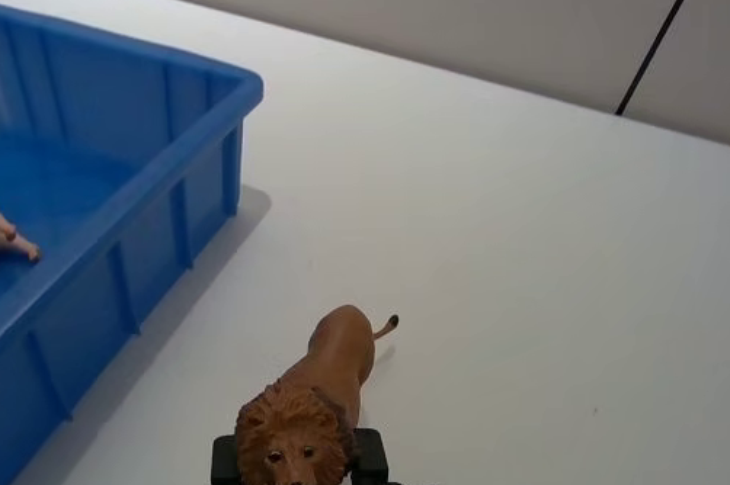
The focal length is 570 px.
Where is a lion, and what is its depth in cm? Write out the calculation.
Location: (320, 407)
Opposite edges: (249, 400), (352, 435)
Apparent size = sqrt((352 - 249)**2 + (435 - 400)**2) = 109 px
Real size ~ 3.0 cm
Depth = focal length * real size / apparent size = 570 * 3.0 / 109 = 15.7 cm
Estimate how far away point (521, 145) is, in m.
0.389
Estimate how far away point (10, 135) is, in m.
0.341
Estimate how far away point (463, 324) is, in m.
0.269
